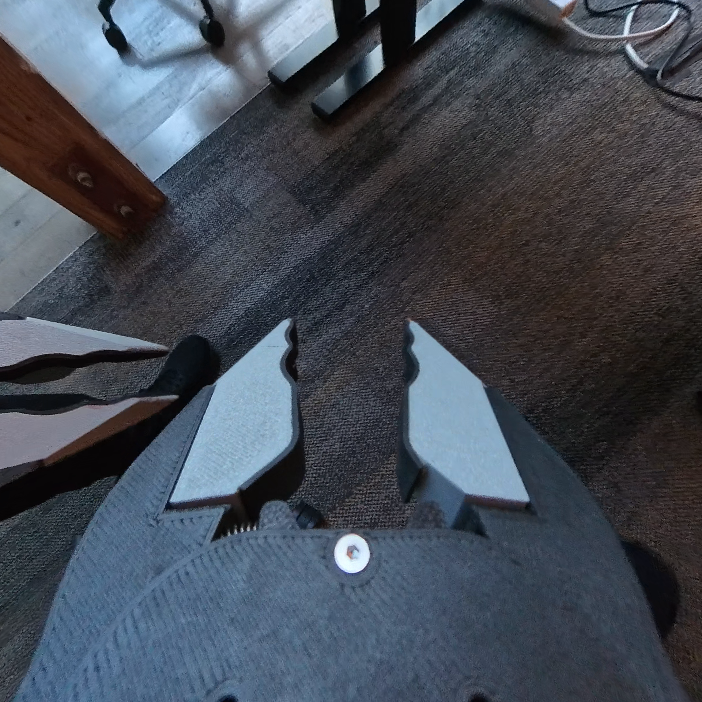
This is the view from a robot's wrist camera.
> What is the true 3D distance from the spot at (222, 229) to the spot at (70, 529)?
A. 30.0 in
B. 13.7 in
A. 30.0 in
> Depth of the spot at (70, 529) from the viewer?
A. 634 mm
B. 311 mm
A. 634 mm
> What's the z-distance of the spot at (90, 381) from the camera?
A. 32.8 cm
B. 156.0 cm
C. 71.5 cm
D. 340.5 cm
C. 71.5 cm
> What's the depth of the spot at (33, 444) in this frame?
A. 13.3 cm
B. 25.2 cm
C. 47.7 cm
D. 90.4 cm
A. 13.3 cm
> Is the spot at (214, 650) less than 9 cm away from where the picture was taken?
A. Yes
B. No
A. Yes
